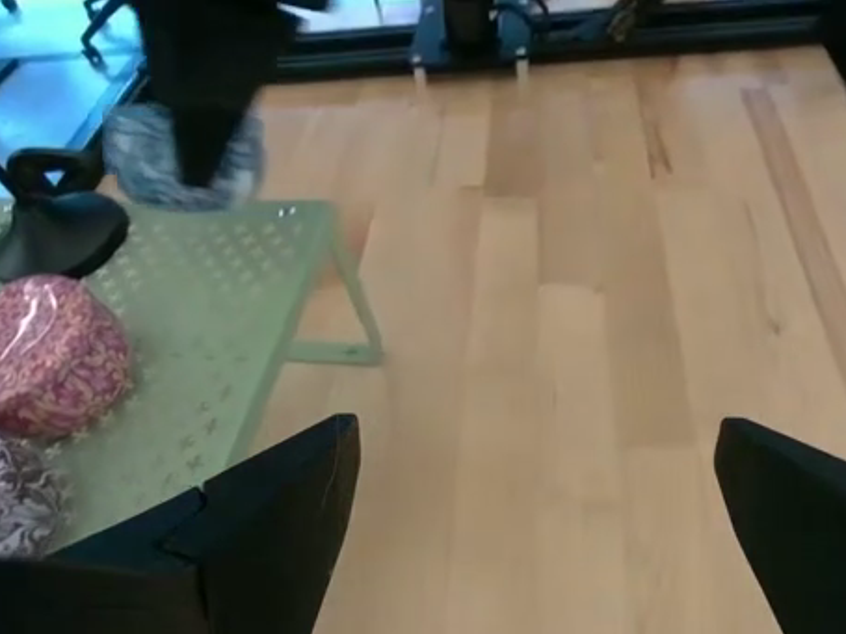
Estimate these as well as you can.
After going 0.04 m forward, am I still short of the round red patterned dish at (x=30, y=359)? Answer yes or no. yes
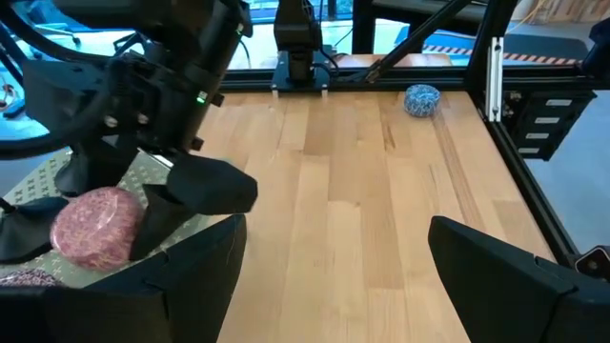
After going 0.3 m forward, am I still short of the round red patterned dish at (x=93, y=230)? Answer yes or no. no
